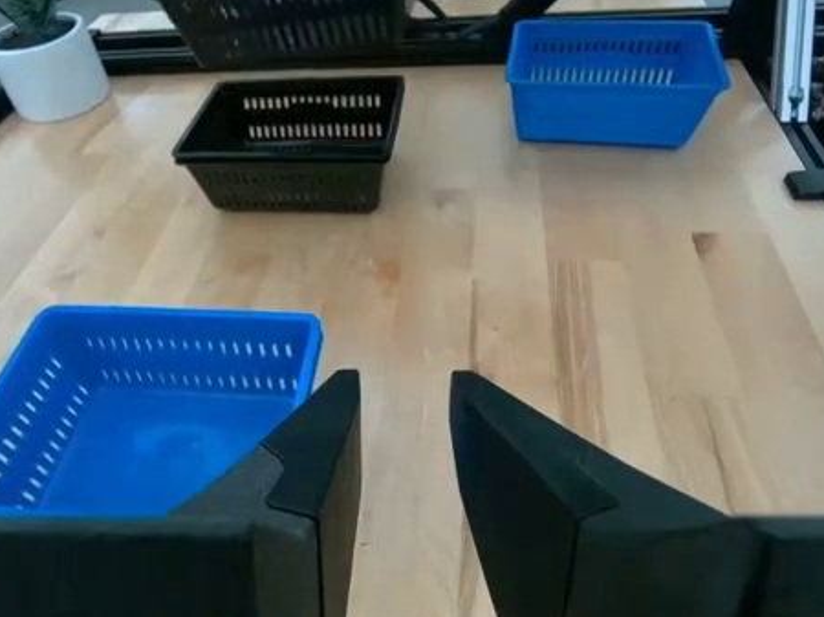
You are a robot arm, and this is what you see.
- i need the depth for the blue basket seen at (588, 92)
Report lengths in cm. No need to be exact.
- Depth: 44 cm.
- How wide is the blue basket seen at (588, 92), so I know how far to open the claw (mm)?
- roughly 151 mm
